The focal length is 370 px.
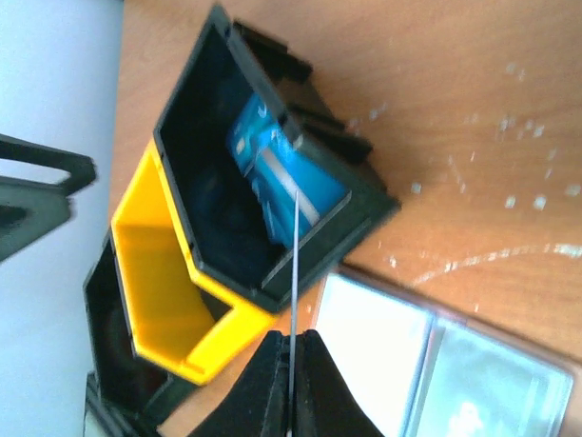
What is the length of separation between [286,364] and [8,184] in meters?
0.14

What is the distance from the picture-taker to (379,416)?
8.55 inches

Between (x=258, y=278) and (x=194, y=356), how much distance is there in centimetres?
10.5

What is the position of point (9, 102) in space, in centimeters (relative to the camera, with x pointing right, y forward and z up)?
(-45.7, 59.7, 18.9)

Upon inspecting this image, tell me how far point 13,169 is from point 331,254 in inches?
24.20

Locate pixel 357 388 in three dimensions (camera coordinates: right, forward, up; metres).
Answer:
(0.041, 0.229, -0.105)

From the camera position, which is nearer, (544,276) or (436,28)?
(544,276)

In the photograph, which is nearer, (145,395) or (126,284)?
(126,284)

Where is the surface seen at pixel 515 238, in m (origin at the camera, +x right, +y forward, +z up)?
(0.109, 0.179, -0.010)

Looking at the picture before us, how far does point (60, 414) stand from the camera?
67.2 centimetres

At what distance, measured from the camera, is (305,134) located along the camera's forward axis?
18.3 cm

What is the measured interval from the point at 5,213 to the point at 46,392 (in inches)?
26.10

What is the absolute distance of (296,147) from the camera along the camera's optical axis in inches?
7.20

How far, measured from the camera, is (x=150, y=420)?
38.3cm

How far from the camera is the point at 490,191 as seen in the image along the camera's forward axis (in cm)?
18.9

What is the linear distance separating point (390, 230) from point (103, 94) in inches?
26.09

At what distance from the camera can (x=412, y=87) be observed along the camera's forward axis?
225 mm

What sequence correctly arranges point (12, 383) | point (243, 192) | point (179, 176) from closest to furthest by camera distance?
point (179, 176) → point (243, 192) → point (12, 383)

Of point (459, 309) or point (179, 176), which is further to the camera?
point (179, 176)

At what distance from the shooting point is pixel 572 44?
167mm

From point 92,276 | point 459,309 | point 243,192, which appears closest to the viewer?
point 459,309

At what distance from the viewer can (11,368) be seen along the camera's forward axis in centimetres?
61.7

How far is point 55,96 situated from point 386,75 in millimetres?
630
